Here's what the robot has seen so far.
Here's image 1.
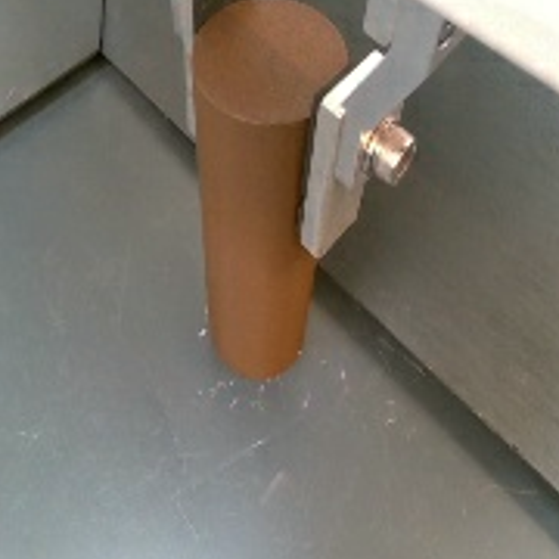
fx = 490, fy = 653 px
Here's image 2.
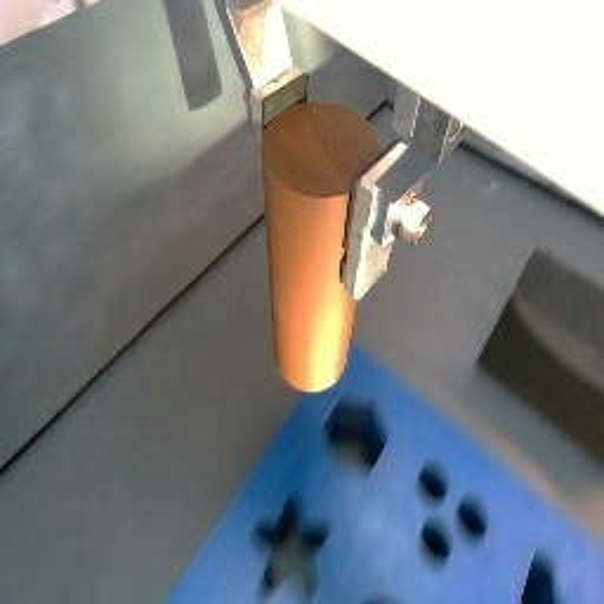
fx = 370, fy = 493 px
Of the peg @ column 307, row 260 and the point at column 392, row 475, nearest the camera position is the peg @ column 307, row 260.
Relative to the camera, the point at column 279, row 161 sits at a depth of 12.4 cm.
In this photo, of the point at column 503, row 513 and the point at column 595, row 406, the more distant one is the point at column 595, row 406.
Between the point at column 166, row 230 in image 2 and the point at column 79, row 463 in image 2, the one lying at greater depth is the point at column 166, row 230 in image 2.
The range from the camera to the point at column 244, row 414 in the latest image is 32.0 cm.
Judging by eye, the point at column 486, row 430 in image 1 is 19.2 cm from the camera.
